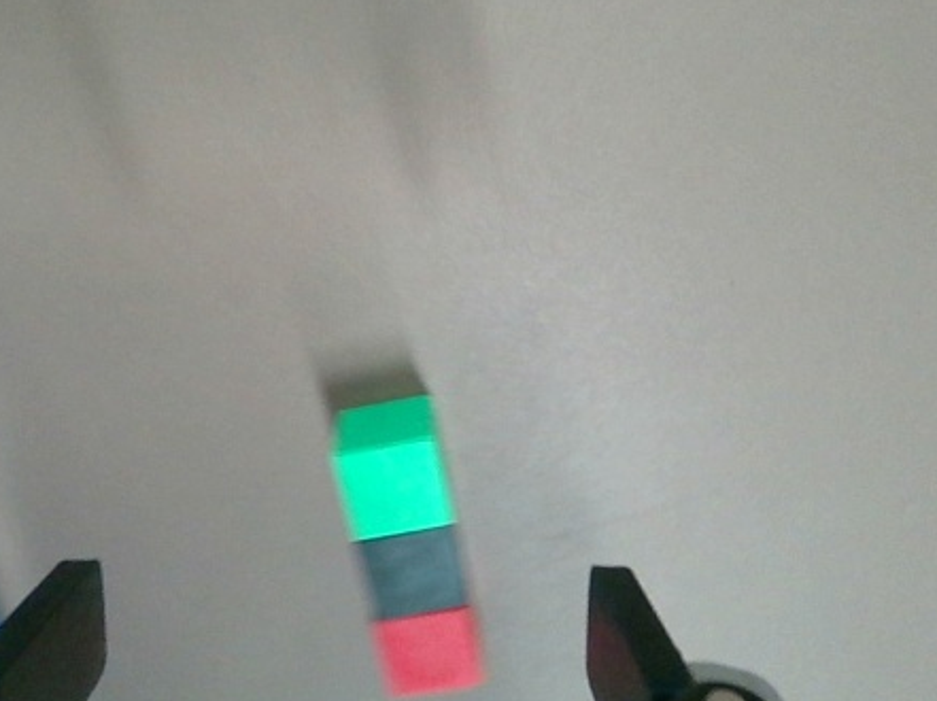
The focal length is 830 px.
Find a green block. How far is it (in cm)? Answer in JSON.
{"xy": [385, 451], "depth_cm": 26.9}
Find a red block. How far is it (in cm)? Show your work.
Location: (428, 653)
Edges: (382, 661), (478, 645)
Size in the image = √((478 - 382)² + (661 - 645)²) = 97 px
True size ≈ 3.5 cm
Depth = focal length × true size / size in the image = 830 × 3.5 / 97 = 29.9 cm
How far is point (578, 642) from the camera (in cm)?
33.9
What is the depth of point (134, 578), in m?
0.334
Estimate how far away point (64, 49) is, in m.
0.275
